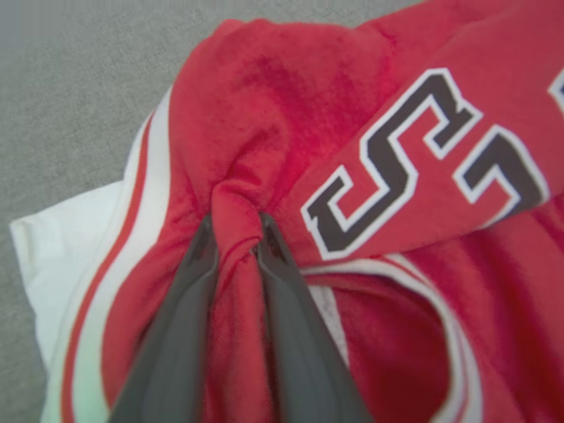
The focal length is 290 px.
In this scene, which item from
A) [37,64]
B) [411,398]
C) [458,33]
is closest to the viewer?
[411,398]

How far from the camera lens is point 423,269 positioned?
0.09 metres

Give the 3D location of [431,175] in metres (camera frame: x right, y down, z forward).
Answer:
(0.043, -0.010, 0.088)

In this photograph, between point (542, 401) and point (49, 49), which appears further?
point (49, 49)

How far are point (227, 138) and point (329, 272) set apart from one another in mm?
51

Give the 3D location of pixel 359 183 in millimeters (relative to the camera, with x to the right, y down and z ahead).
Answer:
(23, -9, 91)

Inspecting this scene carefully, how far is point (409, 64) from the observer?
0.376 ft

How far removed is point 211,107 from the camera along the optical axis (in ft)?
0.29

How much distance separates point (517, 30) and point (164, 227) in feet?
0.42

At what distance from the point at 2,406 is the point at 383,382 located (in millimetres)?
113

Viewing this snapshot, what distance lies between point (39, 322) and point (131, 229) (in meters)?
0.04

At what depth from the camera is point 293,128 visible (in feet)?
0.33

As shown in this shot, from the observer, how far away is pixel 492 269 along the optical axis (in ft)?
0.29

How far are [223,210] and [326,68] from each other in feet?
0.20

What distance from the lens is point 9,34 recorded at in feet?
0.50

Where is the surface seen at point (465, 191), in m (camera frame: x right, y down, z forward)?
(0.050, -0.006, 0.085)

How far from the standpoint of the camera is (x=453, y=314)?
8.0 cm

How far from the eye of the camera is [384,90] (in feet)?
0.36

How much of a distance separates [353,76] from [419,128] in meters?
0.03

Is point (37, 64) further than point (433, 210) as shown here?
Yes

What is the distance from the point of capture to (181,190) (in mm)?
89

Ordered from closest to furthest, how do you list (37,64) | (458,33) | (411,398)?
1. (411,398)
2. (458,33)
3. (37,64)

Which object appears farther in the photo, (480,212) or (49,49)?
(49,49)
